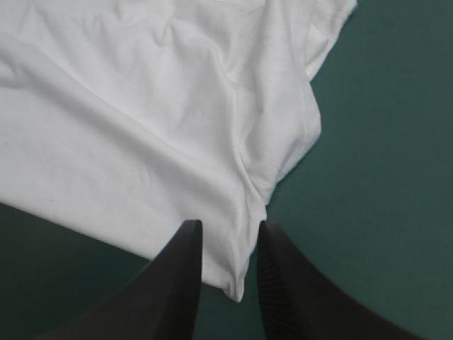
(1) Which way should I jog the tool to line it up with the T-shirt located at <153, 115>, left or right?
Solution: left
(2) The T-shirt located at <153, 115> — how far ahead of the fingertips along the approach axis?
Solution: 0.222 m
